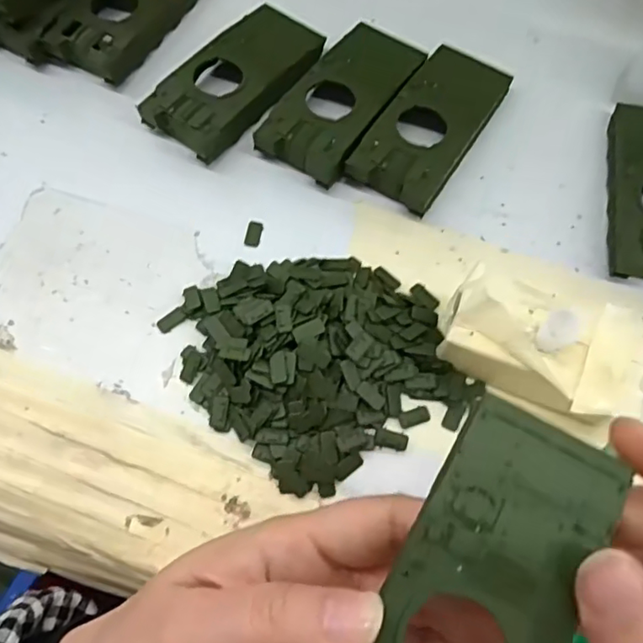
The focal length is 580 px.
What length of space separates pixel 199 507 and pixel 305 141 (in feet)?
0.587

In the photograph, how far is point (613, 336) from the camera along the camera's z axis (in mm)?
238

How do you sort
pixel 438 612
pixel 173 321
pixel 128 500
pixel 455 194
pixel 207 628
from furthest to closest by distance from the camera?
1. pixel 455 194
2. pixel 173 321
3. pixel 128 500
4. pixel 438 612
5. pixel 207 628

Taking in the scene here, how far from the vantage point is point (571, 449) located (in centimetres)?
16.1

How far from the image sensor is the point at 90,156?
0.313 m

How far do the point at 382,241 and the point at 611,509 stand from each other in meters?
0.171

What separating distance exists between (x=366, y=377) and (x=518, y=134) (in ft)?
0.549

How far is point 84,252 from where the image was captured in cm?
29.0

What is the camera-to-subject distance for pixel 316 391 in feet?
0.821

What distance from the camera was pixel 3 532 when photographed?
24.0 centimetres

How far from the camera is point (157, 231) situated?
0.295 m

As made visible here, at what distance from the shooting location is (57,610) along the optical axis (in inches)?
9.35

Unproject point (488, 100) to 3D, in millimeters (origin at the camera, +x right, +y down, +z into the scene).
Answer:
(88, -117, 309)

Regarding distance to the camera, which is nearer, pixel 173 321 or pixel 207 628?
pixel 207 628

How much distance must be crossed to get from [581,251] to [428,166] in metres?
0.088

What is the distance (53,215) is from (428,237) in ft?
0.628

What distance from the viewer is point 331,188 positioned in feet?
0.987

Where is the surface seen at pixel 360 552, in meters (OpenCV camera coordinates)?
(0.012, 0.070, 0.177)

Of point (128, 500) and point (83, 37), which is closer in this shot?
point (128, 500)

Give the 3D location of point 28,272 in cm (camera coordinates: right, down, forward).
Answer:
(-14.3, -2.4, 28.4)

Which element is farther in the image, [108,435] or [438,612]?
[108,435]

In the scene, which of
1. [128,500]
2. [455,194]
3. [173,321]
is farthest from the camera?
[455,194]

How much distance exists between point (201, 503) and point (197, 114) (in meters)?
0.189
